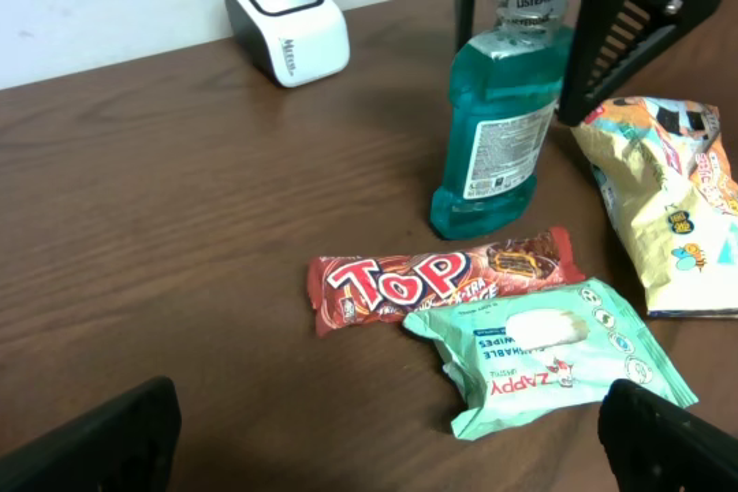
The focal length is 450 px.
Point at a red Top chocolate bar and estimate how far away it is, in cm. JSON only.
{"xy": [364, 289], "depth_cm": 25.6}
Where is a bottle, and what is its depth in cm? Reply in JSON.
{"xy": [510, 63], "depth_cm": 23.0}
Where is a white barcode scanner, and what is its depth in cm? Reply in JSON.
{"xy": [291, 32], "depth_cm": 41.2}
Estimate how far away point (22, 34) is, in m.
0.424
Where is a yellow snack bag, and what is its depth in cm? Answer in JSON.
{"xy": [722, 267], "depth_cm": 24.3}
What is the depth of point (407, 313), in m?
0.256
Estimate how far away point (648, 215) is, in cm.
27.3
